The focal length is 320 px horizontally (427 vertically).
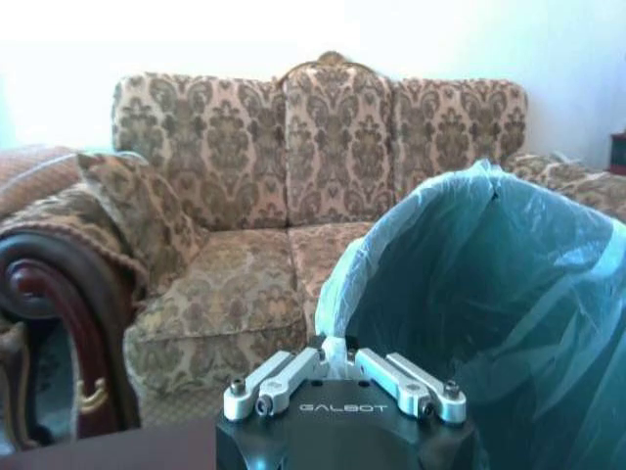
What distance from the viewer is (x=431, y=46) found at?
1816 mm

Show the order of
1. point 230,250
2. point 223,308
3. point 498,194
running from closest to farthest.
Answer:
point 498,194
point 223,308
point 230,250

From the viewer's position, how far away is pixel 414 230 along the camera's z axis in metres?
0.257

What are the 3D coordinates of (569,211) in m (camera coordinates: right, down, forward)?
(0.186, -0.014, 0.232)

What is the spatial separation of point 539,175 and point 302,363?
171.5 cm

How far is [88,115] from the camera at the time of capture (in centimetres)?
159.2

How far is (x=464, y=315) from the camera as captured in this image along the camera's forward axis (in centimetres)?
29.4

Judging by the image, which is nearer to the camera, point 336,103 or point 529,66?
point 336,103

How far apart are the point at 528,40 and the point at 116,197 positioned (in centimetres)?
225.9

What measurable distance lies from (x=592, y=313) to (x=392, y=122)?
1445 mm

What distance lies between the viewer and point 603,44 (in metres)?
1.996

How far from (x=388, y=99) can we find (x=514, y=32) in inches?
37.89

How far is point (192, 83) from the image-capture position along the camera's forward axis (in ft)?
4.607

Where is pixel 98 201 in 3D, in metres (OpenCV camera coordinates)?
(-0.701, -0.086, 1.017)

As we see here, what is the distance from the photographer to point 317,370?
184 mm

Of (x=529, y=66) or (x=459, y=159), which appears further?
(x=529, y=66)

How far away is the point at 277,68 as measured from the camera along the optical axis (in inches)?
66.83

